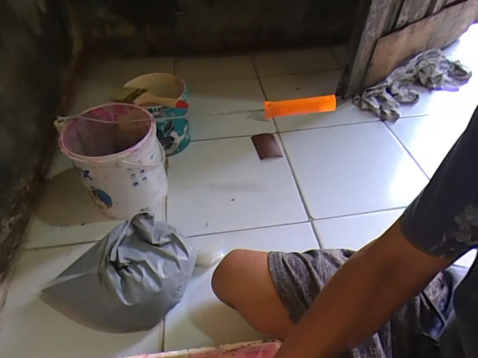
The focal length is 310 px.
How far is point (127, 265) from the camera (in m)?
0.469
